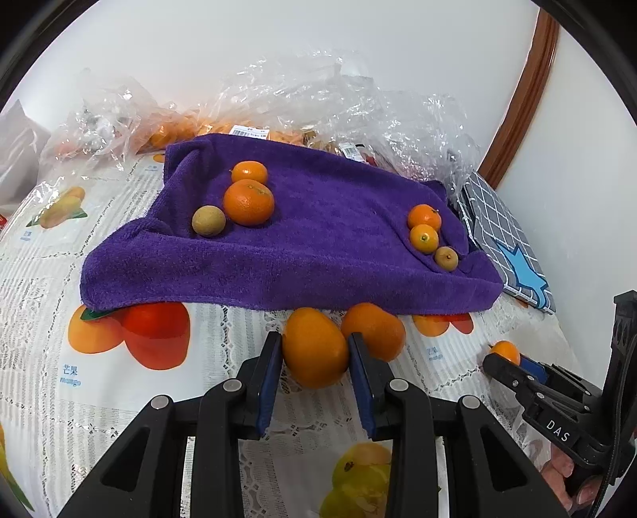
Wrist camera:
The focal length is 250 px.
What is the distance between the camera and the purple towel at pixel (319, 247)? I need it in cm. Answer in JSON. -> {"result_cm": 20.3}
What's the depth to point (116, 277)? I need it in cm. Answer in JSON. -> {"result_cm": 10.8}
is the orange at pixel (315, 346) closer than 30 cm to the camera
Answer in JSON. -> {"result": true}
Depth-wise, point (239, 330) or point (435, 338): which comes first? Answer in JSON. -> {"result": "point (239, 330)"}
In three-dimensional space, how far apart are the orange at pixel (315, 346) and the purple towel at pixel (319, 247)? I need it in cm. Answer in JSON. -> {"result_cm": 11.1}
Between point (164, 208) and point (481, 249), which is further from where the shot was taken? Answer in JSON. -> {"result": "point (481, 249)"}
